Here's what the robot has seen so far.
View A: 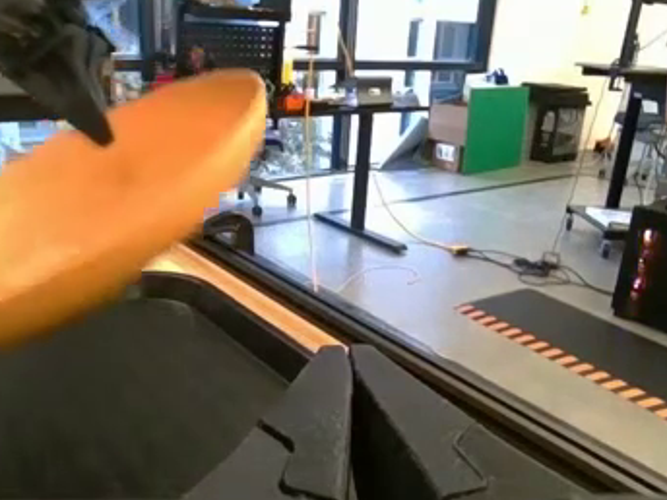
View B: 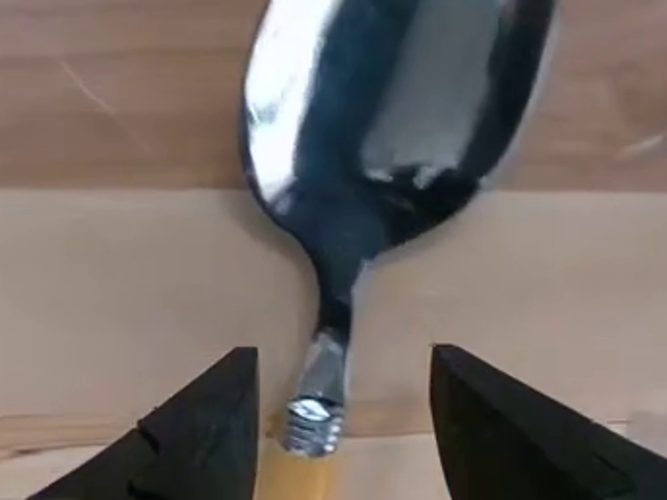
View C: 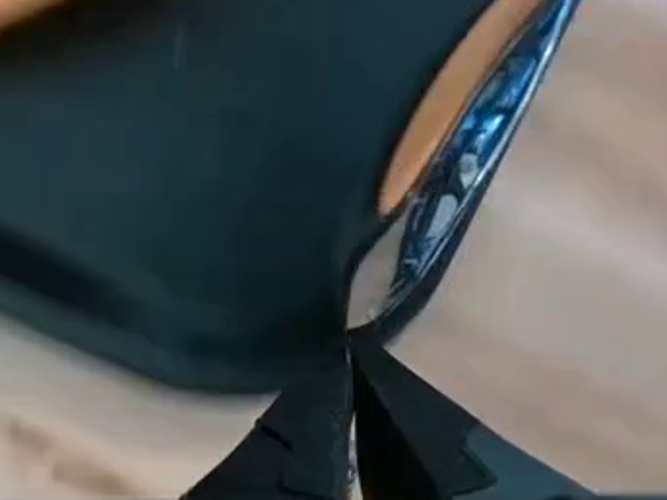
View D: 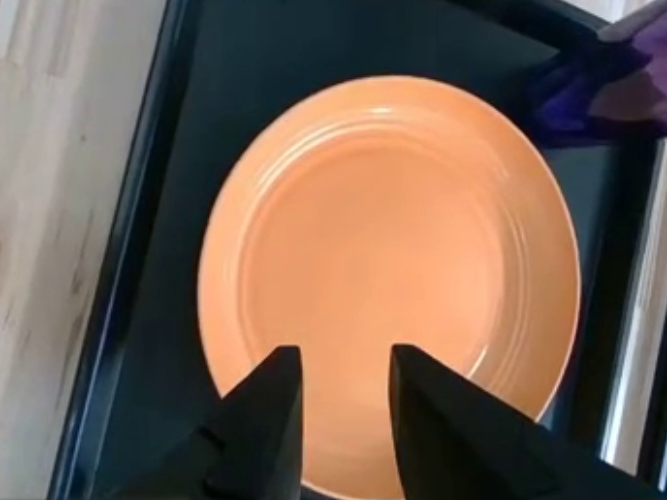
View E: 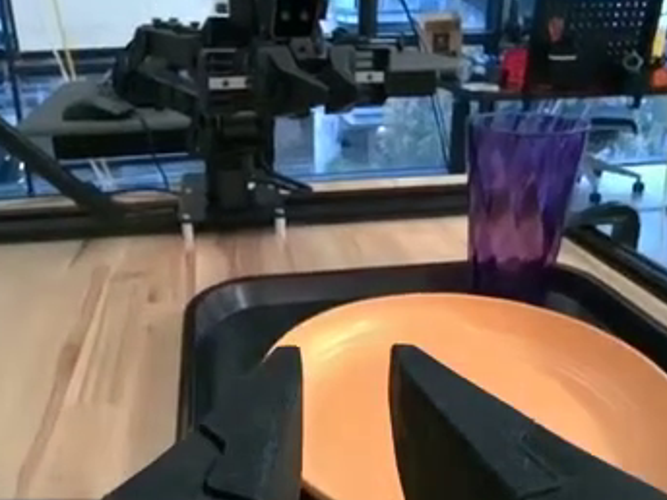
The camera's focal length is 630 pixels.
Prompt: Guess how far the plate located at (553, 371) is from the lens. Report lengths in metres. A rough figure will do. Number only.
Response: 0.4

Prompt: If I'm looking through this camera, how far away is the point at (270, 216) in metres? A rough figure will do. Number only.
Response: 0.7

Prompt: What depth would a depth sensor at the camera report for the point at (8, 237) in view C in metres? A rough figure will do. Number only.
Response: 0.2

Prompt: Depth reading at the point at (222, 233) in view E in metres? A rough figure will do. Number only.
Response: 0.7

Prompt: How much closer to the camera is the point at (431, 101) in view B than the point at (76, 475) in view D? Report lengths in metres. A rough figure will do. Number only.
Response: 0.2

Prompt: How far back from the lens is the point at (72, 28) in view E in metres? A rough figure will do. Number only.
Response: 2.9

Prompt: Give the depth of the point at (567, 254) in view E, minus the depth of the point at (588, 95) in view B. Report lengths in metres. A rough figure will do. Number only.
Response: 0.6

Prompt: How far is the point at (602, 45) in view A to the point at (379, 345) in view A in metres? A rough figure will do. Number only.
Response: 5.3

